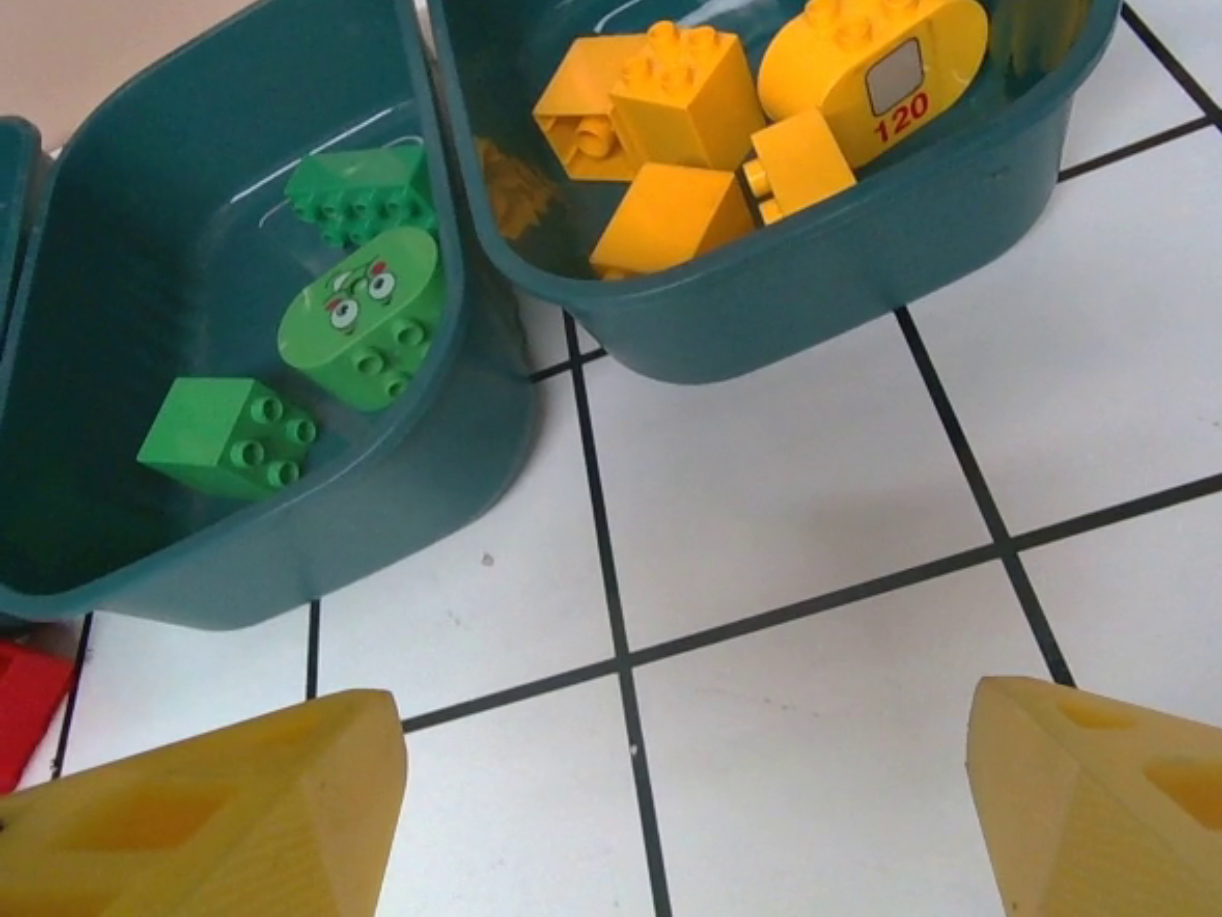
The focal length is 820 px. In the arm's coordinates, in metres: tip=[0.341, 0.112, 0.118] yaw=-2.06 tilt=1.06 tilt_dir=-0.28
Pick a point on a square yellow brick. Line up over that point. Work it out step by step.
Square yellow brick: pixel (685, 96)
Spot straight below the gripper: (853, 828)
Error right in the picture ≈ -0.014 m
Error up in the picture ≈ 0.195 m
Picture right, in the arm's axes = (cos(yaw), sin(yaw)) = (cos(-2.06), sin(-2.06)) = (-0.470, -0.883)
Picture up, in the arm's axes = (-sin(yaw), cos(yaw)) = (0.883, -0.470)
Move = error right · picture right + error up · picture up = -0.014 · (-0.470, -0.883) + 0.195 · (0.883, -0.470) = (0.179, -0.079) m
New position = tip + move = (0.341, 0.112) + (0.179, -0.079) = (0.520, 0.033) m
Length of the move = √(0.179² + (-0.079)²) = 0.196 m
Lined up to begin with (within 0.02 m)? 0.196 ≥ 0.02, so no
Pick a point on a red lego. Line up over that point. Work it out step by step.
Red lego: pixel (34, 679)
Spot straight below the gripper: (853, 828)
Error right in the picture ≈ -0.257 m
Error up in the picture ≈ 0.055 m
Picture right, in the arm's axes = (cos(yaw), sin(yaw)) = (cos(-2.06), sin(-2.06)) = (-0.470, -0.883)
Picture up, in the arm's axes = (-sin(yaw), cos(yaw)) = (0.883, -0.470)
Move = error right · picture right + error up · picture up = -0.257 · (-0.470, -0.883) + 0.055 · (0.883, -0.470) = (0.169, 0.201) m
New position = tip + move = (0.341, 0.112) + (0.169, 0.201) = (0.510, 0.313) m
Length of the move = √(0.169² + 0.201²) = 0.263 m
Lined up to begin with (within 0.02 m)? 0.263 ≥ 0.02, so no
